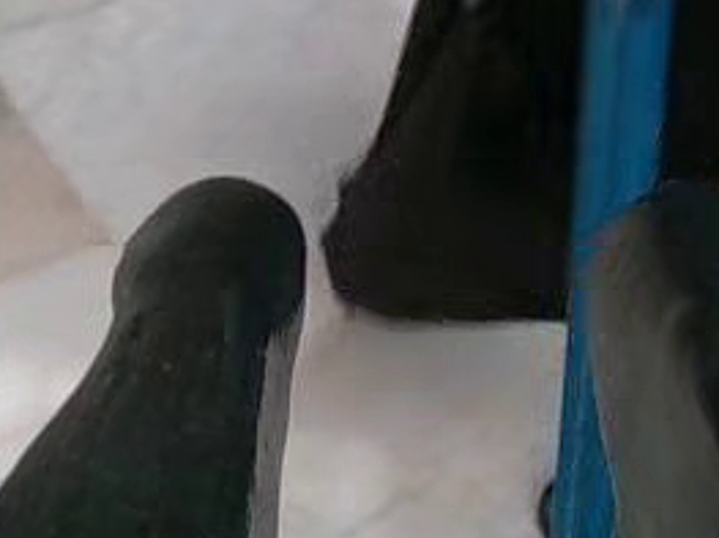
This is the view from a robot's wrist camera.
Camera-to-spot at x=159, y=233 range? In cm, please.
10.6cm
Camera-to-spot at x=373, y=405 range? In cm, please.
82.7cm
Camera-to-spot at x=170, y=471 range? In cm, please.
7.2cm
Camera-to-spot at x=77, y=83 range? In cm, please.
93.7cm
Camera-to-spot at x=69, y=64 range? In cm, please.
94.5cm
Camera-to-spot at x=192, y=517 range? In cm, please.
7.3cm
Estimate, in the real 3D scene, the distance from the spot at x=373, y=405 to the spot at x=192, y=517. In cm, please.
76.0cm
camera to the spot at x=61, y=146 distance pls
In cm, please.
91.4cm
